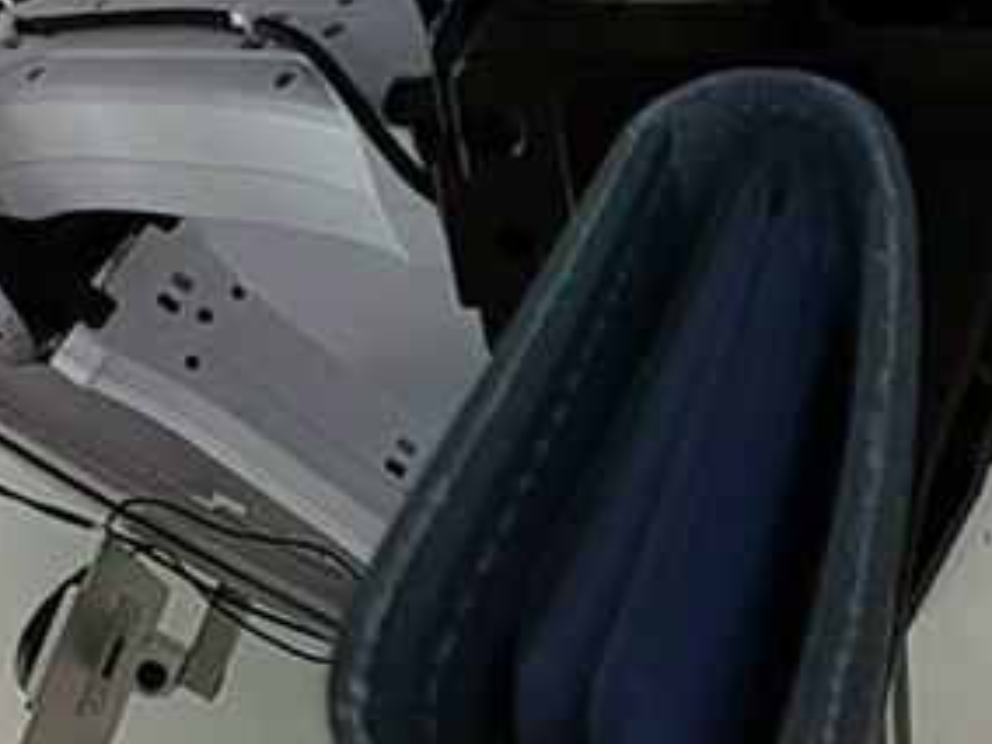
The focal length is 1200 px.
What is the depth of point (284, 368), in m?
0.43
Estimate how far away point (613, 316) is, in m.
0.07
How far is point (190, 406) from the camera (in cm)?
40.7
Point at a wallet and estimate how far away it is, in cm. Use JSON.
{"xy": [623, 633], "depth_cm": 5.1}
